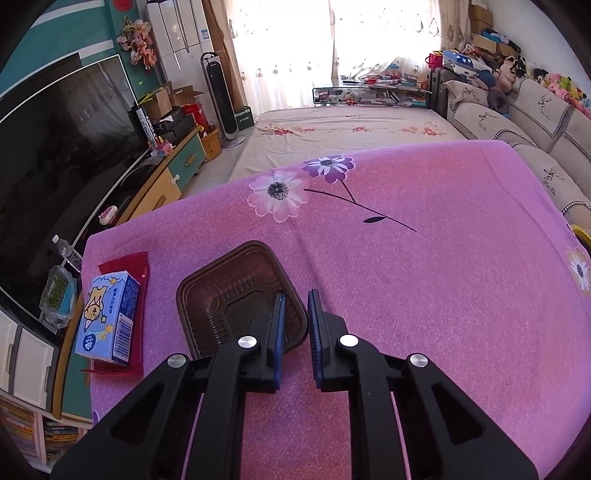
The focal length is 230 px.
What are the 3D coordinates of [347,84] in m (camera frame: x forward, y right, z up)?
(1.931, 0.578, 1.681)

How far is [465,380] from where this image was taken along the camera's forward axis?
9.2 centimetres

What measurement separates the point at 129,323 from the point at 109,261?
83mm

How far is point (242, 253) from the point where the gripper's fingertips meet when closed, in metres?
0.05

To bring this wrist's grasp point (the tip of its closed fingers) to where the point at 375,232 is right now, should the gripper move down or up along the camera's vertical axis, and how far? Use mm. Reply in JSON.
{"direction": "up", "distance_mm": 44}

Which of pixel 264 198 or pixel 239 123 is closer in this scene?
pixel 264 198

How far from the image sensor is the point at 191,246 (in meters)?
0.19

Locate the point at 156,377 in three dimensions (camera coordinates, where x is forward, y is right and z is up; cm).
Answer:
(5.0, -4.1, -4.0)

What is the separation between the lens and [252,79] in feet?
6.55

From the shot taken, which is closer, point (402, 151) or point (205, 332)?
point (205, 332)

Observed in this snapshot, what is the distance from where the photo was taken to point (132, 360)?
0.12 meters

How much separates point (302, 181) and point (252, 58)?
2559 mm

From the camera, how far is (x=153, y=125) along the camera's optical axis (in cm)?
126.7

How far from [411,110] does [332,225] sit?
227.7cm

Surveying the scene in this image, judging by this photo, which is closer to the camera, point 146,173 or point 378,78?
point 146,173

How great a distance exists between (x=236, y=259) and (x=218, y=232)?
0.05 m

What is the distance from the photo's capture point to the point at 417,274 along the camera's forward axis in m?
0.15

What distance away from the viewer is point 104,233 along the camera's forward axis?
0.20m

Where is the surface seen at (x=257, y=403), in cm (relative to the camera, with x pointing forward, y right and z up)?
(10.8, -2.1, -9.4)

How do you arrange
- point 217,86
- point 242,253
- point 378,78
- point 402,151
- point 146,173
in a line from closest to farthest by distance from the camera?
point 242,253 < point 402,151 < point 146,173 < point 217,86 < point 378,78

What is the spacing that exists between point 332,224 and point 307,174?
5.1 centimetres

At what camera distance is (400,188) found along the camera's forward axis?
0.648 feet

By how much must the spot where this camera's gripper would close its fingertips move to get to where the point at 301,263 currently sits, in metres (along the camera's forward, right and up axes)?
(0.036, 0.007, 0.020)

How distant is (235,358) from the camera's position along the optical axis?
6.3 cm

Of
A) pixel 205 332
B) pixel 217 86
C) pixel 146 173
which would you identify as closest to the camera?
pixel 205 332

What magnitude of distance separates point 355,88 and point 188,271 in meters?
2.43

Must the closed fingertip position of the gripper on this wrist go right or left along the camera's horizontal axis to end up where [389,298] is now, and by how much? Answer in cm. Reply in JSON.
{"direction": "right", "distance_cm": 6.5}
